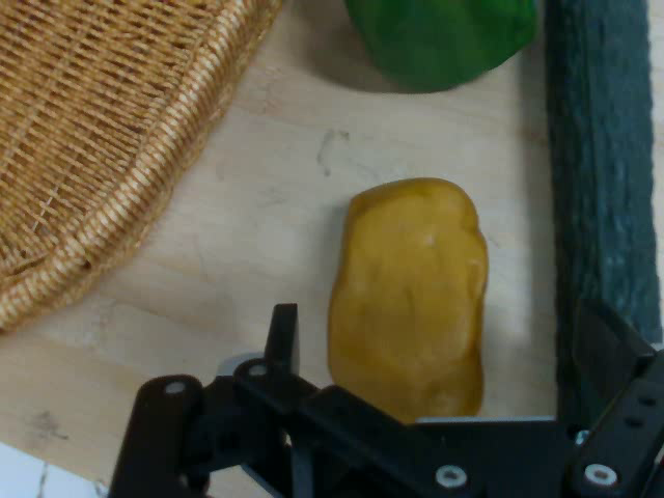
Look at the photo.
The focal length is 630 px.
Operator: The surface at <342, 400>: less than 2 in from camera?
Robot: nope
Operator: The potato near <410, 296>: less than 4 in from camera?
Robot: nope
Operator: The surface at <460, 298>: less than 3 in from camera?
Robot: nope
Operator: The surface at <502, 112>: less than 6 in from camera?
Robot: nope
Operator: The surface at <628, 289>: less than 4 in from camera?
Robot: nope
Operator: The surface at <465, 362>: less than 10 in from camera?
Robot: yep
